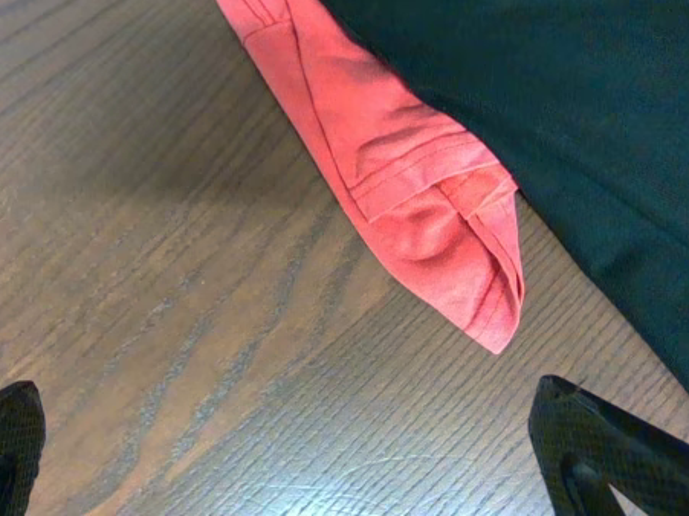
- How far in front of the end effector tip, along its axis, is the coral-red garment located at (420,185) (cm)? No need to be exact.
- Around 13cm forward.
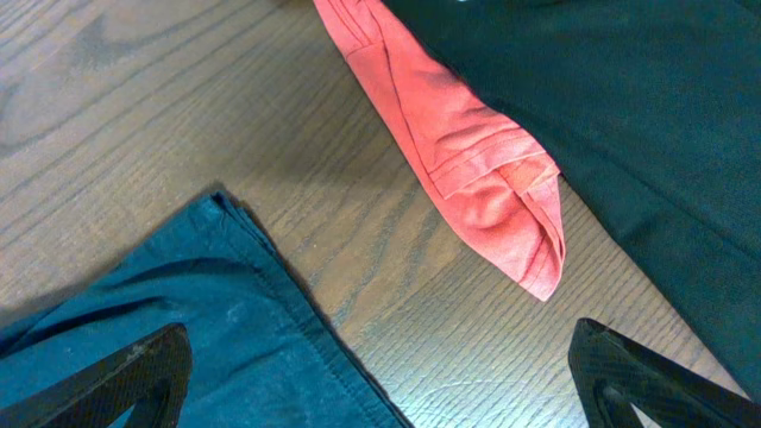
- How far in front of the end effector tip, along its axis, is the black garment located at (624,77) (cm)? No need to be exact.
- Around 17cm forward.
